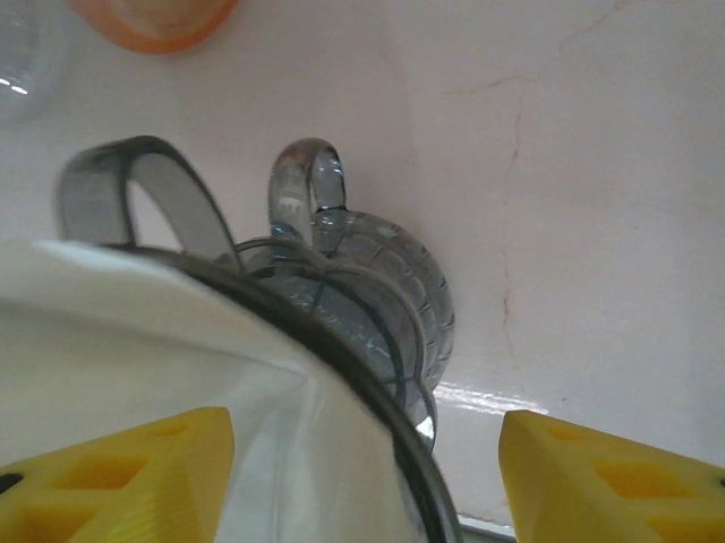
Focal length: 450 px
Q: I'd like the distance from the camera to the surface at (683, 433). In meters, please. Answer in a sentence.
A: Looking through the camera, the surface at (683, 433) is about 0.216 meters away.
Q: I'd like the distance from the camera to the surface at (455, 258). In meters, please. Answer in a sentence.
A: Looking through the camera, the surface at (455, 258) is about 0.225 meters away.
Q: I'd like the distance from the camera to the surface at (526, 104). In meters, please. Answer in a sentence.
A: Looking through the camera, the surface at (526, 104) is about 0.209 meters away.
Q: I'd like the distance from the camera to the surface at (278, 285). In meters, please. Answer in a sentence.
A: Looking through the camera, the surface at (278, 285) is about 0.143 meters away.
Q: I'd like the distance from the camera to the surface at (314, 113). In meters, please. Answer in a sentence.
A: Looking through the camera, the surface at (314, 113) is about 0.227 meters away.
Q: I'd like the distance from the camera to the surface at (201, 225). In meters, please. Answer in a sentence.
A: Looking through the camera, the surface at (201, 225) is about 0.109 meters away.
